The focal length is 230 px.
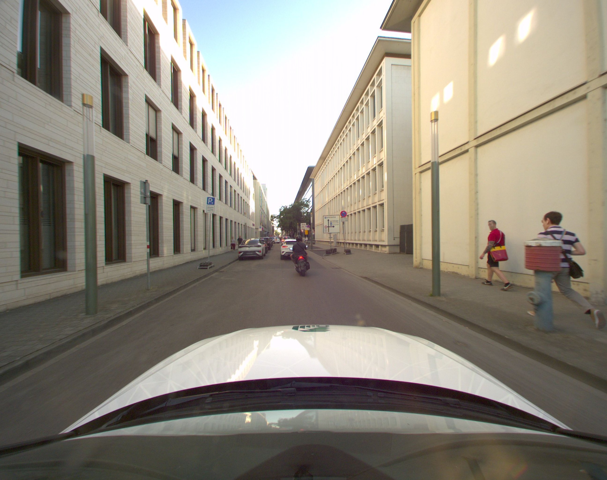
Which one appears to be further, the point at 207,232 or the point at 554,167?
the point at 207,232

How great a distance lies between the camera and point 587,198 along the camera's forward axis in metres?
4.50

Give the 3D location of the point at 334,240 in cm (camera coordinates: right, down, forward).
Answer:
(369, 20, 3138)

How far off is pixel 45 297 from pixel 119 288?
1620 mm

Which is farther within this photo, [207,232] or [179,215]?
[207,232]

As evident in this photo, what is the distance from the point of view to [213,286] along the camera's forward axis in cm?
795

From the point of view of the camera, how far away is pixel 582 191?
4594mm

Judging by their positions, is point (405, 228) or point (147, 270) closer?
point (147, 270)

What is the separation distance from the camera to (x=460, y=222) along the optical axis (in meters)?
7.77

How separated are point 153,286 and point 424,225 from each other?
10.4m

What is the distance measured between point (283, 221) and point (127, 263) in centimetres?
5556

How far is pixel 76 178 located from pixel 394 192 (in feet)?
56.0

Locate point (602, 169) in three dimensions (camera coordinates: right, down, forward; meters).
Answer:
(5.63, -1.31, 4.33)

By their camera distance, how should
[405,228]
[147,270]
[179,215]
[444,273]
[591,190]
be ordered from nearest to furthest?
[591,190]
[444,273]
[147,270]
[179,215]
[405,228]

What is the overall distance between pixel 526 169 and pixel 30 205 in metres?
12.3

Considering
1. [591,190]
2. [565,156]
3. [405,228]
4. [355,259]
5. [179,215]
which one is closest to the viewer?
[591,190]

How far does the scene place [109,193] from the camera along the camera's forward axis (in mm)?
8055

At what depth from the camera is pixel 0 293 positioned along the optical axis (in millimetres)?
4658

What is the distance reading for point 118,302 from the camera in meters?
5.55

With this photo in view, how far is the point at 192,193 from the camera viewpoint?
15.0 m

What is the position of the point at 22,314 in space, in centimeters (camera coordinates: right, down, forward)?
(-597, 156, 474)

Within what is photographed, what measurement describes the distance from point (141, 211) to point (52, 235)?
11.2ft

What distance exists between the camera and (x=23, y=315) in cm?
461
